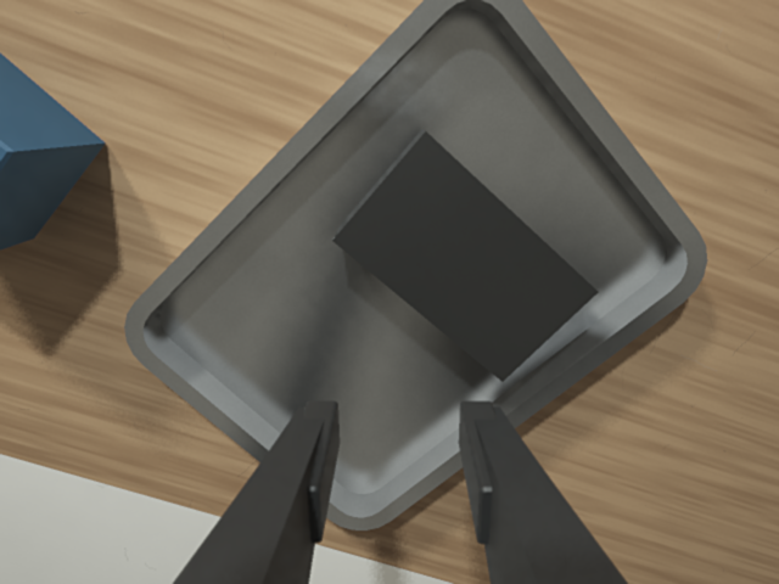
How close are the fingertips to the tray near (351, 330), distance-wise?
~8.8 cm
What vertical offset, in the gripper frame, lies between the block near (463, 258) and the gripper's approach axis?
2.4 cm up
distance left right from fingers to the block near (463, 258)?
2.1 cm to the right
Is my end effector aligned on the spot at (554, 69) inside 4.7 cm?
no
